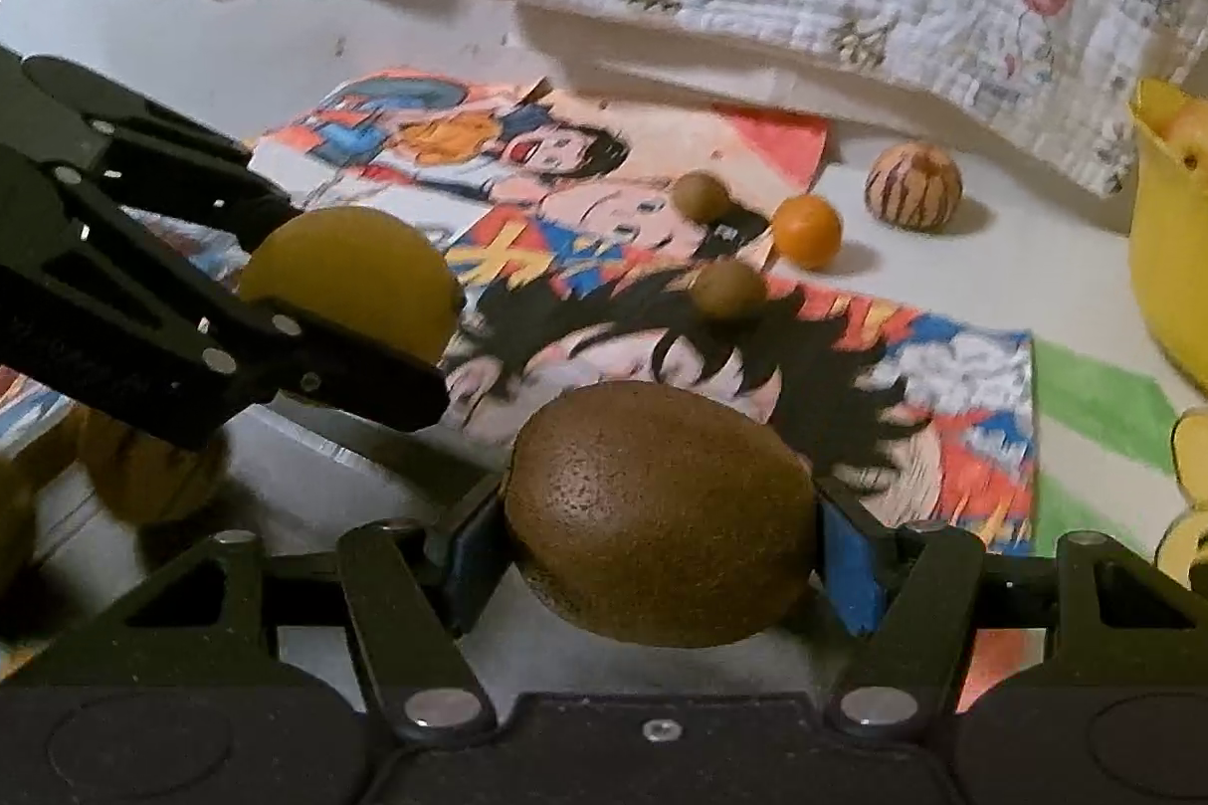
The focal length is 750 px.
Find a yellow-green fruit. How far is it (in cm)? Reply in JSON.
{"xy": [357, 268], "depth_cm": 17.0}
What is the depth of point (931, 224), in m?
0.373
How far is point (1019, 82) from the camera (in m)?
0.347
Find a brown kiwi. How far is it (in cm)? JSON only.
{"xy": [662, 514], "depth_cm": 11.4}
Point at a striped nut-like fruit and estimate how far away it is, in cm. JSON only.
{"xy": [915, 186], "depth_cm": 36.2}
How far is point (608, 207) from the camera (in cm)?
38.9
